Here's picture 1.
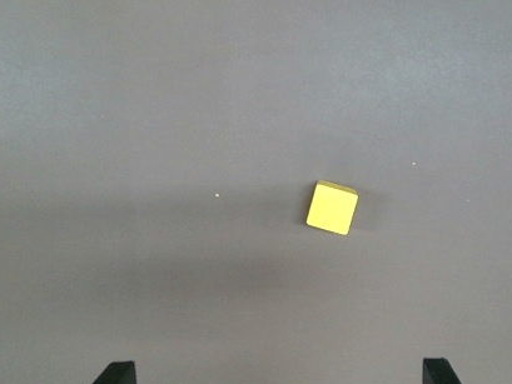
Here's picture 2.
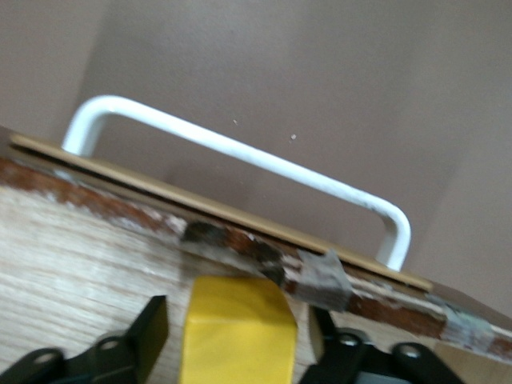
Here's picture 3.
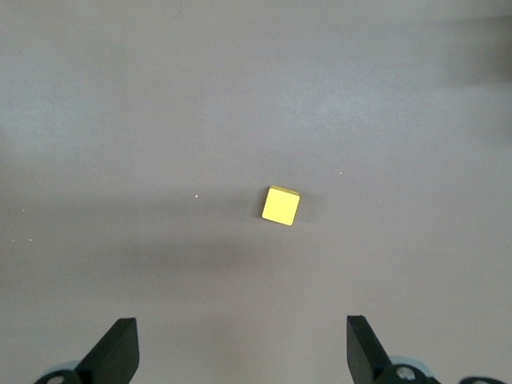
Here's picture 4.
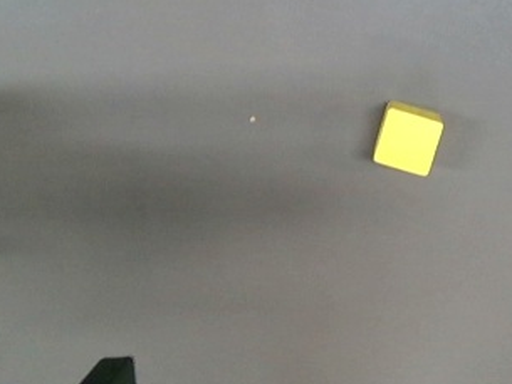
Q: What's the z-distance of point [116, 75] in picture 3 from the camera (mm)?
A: 591 mm
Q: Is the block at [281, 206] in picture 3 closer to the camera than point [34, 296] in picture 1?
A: yes
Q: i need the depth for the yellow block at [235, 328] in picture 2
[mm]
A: 117 mm
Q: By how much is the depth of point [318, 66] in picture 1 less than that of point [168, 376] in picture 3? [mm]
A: 92 mm
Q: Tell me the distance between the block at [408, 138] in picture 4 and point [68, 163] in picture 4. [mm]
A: 332 mm
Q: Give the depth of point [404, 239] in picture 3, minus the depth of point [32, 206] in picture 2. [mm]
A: 443 mm
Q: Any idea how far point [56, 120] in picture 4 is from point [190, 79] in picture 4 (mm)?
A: 138 mm
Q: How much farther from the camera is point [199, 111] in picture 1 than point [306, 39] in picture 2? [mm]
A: 337 mm
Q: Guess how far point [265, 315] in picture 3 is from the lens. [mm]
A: 634 mm
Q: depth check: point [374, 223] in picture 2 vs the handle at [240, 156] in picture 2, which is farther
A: point [374, 223] in picture 2
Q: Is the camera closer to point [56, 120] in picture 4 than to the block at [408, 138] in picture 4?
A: no
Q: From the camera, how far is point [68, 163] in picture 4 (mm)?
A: 665 mm
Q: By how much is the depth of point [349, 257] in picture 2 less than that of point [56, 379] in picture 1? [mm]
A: 564 mm
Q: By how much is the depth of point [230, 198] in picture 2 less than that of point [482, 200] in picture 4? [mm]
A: 303 mm
